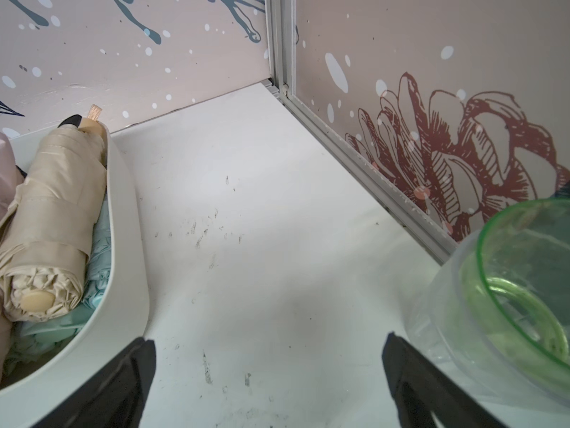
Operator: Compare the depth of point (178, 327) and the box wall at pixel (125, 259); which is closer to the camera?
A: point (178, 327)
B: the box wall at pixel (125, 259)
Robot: B
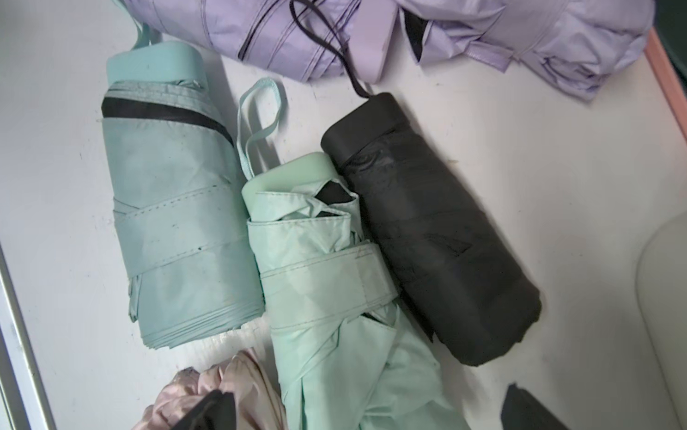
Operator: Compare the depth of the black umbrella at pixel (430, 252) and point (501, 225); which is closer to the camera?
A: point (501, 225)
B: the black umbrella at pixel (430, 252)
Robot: B
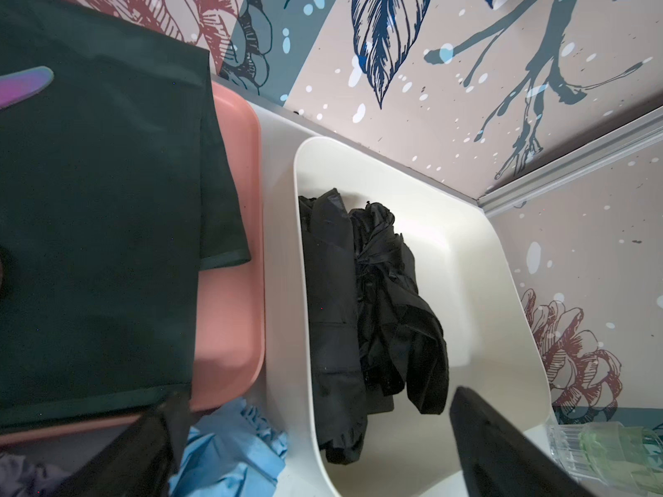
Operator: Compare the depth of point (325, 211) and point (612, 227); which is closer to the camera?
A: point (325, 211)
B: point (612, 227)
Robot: A
